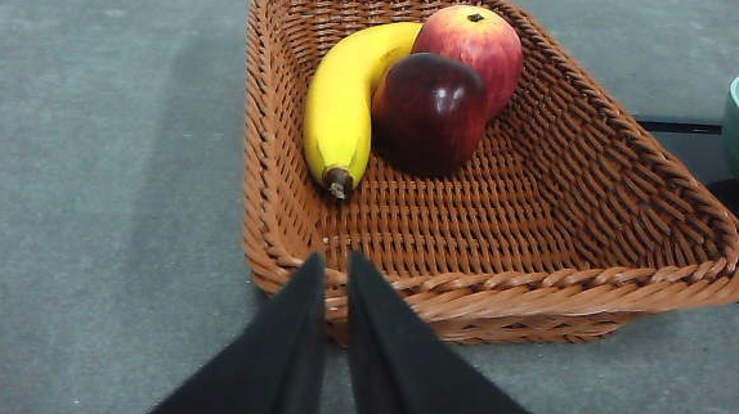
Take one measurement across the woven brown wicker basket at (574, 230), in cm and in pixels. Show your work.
Actual size ≈ 19.4 cm
Edge pixels: (245, 164), (681, 164)
Size in pixels = 681 − 245 = 436 px
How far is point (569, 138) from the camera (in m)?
0.322
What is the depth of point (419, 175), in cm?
33.1
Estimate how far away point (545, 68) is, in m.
0.363
